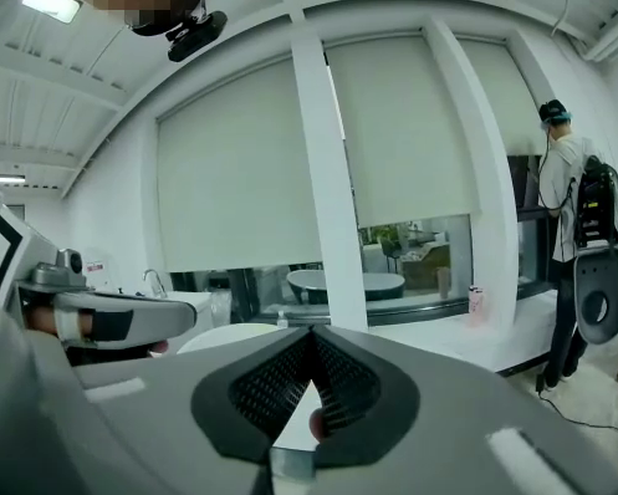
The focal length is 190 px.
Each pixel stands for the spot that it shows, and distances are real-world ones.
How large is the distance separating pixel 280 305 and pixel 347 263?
90.3 centimetres

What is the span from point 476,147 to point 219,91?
6.382ft

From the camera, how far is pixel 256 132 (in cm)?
115.5

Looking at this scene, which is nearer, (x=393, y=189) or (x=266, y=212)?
(x=393, y=189)

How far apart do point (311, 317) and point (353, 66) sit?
1919 mm

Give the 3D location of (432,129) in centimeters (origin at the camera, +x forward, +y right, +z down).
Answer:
(89.9, 76.0, -71.8)

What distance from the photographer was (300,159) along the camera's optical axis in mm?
1105

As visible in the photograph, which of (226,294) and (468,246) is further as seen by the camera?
(226,294)

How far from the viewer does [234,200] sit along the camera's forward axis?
125.9 centimetres

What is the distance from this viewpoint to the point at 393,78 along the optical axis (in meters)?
0.903

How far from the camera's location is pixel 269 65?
3.483 feet

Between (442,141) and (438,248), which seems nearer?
(442,141)

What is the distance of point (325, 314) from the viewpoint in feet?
4.851

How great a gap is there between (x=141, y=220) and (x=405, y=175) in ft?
6.931

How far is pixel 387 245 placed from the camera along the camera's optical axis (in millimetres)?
1313

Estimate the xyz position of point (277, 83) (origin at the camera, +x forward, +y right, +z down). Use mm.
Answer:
(1070, -235, -1177)

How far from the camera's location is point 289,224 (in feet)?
3.856
